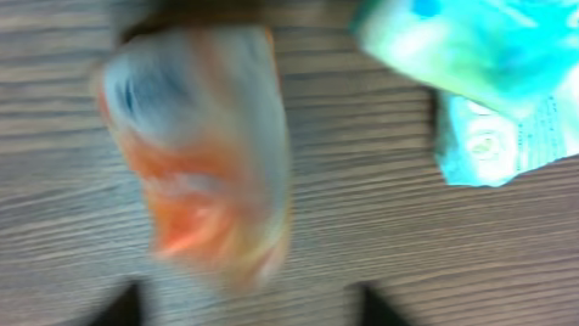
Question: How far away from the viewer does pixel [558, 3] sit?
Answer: 4.1 in

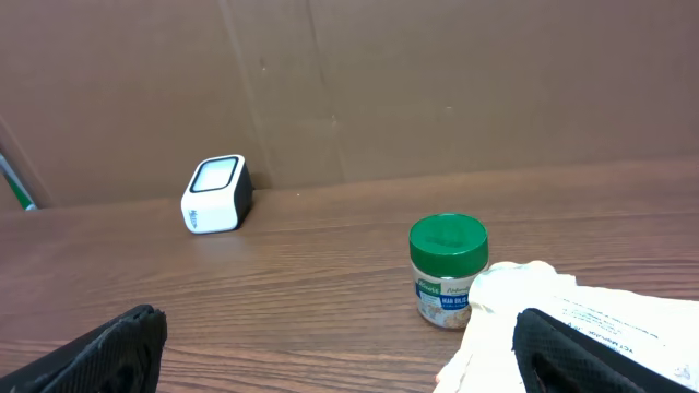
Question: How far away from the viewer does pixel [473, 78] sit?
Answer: 21.3 in

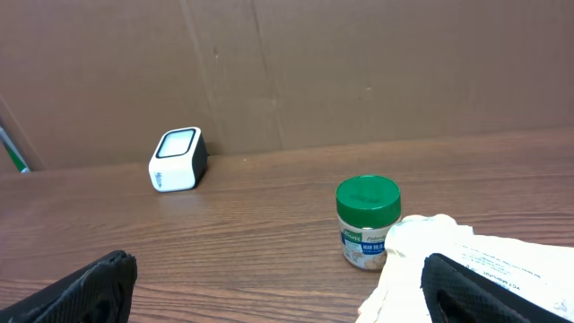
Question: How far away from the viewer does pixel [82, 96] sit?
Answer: 28.8 in

